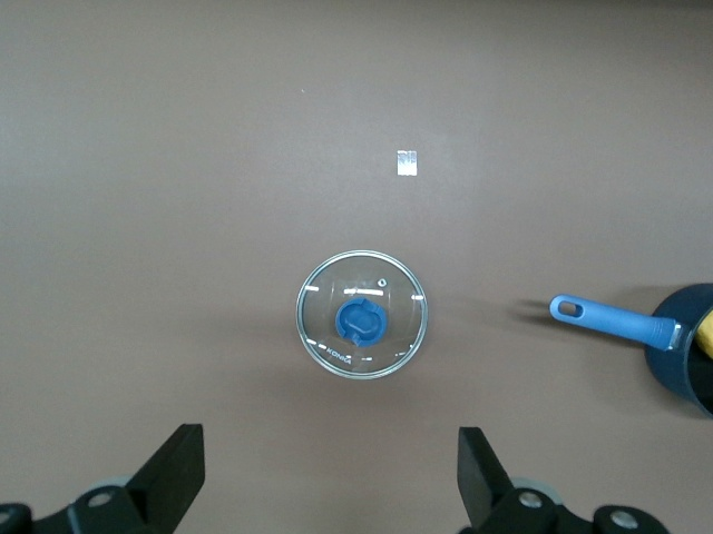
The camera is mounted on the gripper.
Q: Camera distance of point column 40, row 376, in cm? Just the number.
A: 58.7
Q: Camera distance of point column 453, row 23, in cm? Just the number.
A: 53.7
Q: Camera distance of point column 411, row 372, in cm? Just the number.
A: 58.2
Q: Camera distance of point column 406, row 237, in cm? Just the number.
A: 56.4
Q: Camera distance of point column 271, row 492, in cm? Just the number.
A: 60.0
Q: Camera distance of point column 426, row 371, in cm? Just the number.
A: 58.1
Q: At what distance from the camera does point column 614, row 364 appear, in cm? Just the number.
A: 57.7
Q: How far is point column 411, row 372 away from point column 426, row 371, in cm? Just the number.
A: 2.0
